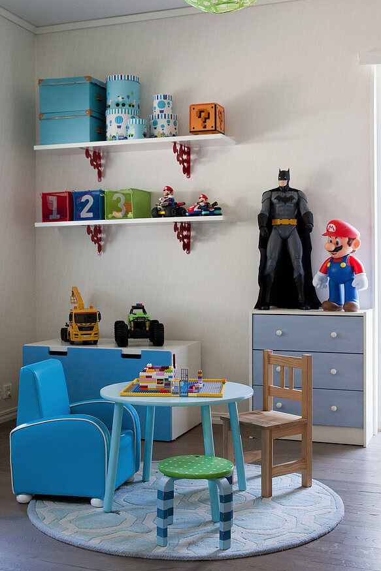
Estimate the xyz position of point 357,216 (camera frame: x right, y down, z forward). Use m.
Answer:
(1.08, -0.45, 4.33)

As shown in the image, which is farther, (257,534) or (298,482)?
(298,482)

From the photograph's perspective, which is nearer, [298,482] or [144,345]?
[298,482]

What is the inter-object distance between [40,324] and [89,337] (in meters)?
0.86

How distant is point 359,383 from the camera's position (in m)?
3.90

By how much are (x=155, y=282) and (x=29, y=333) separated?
3.51 feet

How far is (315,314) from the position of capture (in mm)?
3967

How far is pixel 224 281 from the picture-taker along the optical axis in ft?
15.2

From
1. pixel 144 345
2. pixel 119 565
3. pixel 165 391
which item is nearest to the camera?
pixel 119 565

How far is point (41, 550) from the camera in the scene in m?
2.53

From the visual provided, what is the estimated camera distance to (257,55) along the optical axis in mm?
4531

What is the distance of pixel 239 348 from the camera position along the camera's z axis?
15.2ft

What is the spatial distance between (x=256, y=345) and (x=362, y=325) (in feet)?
2.12

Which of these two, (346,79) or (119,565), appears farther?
(346,79)

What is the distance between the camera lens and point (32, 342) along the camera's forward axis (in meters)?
5.10

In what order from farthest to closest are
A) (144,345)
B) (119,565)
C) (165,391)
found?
(144,345)
(165,391)
(119,565)

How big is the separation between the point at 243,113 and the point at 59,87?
1.30m

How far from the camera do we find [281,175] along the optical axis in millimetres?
4197

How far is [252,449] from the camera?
385cm

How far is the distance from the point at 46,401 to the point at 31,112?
2.71 metres

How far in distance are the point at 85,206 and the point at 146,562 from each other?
283cm

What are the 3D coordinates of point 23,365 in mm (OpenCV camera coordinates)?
(-1203, 573, 4752)

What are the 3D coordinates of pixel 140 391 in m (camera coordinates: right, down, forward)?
(-0.22, 0.47, 2.93)
